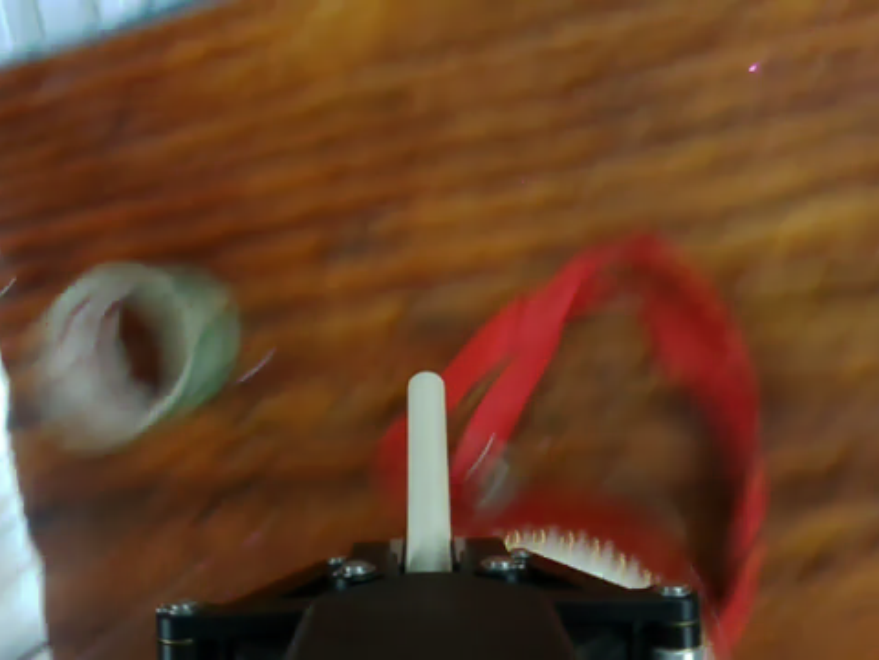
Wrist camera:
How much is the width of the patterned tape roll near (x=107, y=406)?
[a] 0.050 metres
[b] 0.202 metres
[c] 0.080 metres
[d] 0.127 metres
d
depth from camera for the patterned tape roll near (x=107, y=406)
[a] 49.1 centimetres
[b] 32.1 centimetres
a
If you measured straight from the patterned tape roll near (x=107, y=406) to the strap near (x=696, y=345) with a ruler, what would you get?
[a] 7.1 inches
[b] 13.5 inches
b
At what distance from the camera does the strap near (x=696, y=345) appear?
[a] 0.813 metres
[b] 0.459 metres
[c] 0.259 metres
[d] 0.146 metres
b
